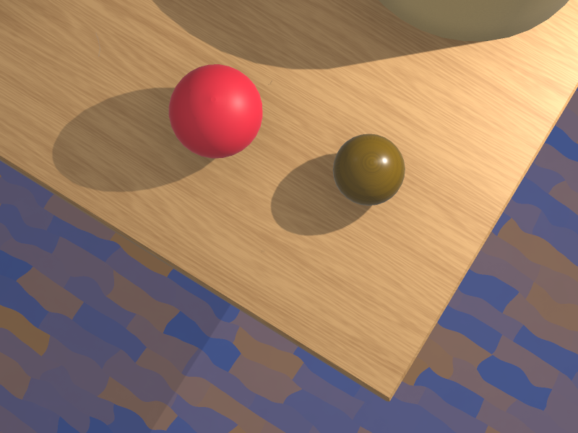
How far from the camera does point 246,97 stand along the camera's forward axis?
2.479 ft

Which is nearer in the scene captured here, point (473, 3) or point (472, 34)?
point (473, 3)

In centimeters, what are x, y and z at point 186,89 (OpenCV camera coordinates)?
(-7.0, -8.8, 75.5)

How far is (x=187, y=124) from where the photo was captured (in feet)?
2.47

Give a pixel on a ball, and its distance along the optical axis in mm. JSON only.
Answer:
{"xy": [215, 111], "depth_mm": 746}

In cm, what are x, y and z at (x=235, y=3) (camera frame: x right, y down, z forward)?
(-4.1, -16.1, 82.7)

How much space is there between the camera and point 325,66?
820mm

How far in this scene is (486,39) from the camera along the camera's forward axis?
0.82m

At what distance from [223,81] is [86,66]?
126mm

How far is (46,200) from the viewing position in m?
1.60

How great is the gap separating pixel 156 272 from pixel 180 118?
2.797 feet

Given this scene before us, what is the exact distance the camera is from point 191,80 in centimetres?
75.7

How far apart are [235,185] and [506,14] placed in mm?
228

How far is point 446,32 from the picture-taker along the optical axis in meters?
0.81

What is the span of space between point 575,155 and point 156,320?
661 millimetres

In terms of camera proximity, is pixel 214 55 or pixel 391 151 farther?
pixel 214 55

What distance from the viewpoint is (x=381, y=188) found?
0.76 meters
